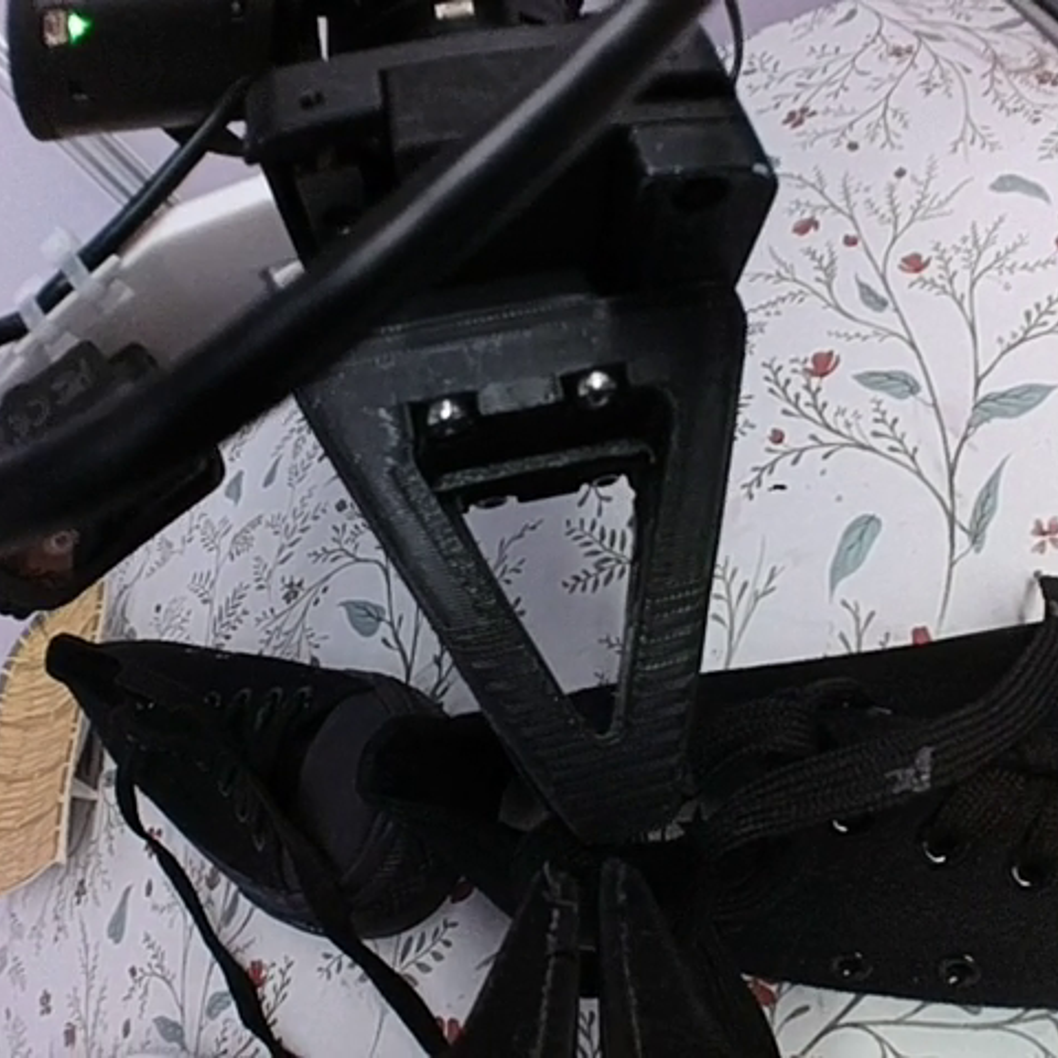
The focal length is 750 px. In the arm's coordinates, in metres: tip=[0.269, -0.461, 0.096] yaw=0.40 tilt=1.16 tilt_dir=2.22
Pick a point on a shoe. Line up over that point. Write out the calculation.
Shoe: at (1045, 814)
Spot straight below the gripper: (774, 937)
Gap right in the picture: about 0.063 m
Gap up in the picture: about 0.007 m
Picture right, in the arm's axes = (cos(yaw), sin(yaw)) = (cos(0.40), sin(0.40)) = (0.921, 0.389)
Picture up, in the arm's axes = (-sin(yaw), cos(yaw)) = (-0.389, 0.921)
Move = gap right * picture right + gap up * picture up = 0.063 * (0.921, 0.389) + 0.007 * (-0.389, 0.921) = (0.055, 0.031) m
Target = tip + move = (0.269, -0.461) + (0.055, 0.031) = (0.324, -0.430) m
Distance to move = sqrt(0.055^2 + 0.031^2) = 0.063 m
Already lined up (within 0.02 m)? 0.063 >= 0.02, so no
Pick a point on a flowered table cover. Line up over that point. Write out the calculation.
Flowered table cover: at (1021, 369)
Spot straight below the gripper: (774, 937)
Gap right in the picture: about 0.102 m
Gap up in the picture: about 0.144 m
Picture right, in the arm's axes = (cos(yaw), sin(yaw)) = (cos(0.40), sin(0.40)) = (0.921, 0.389)
Picture up, in the arm's axes = (-sin(yaw), cos(yaw)) = (-0.389, 0.921)
Move = gap right * picture right + gap up * picture up = 0.102 * (0.921, 0.389) + 0.144 * (-0.389, 0.921) = (0.038, 0.172) m
Target = tip + move = (0.269, -0.461) + (0.038, 0.172) = (0.307, -0.289) m
Distance to move = sqrt(0.038^2 + 0.172^2) = 0.176 m
Already lined up (within 0.02 m)? 0.176 >= 0.02, so no
